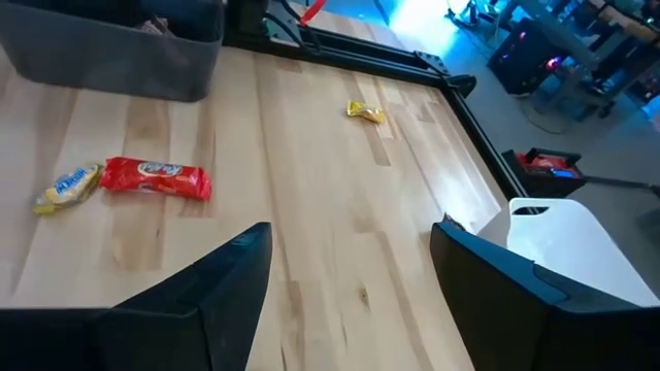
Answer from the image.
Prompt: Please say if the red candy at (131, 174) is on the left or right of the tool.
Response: left

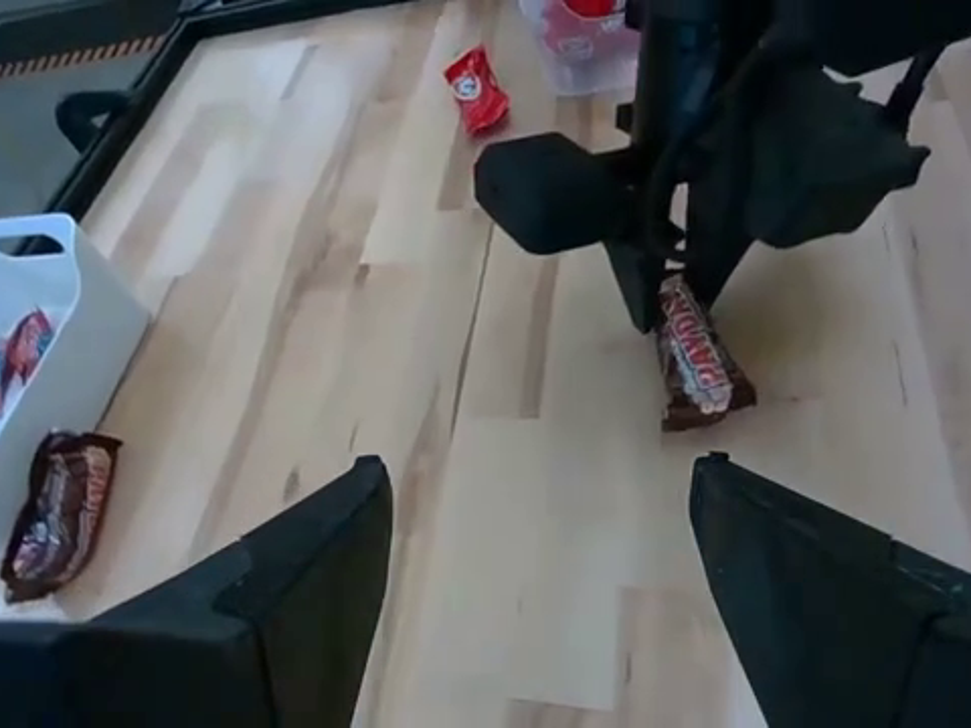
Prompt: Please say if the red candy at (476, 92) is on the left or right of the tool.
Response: left

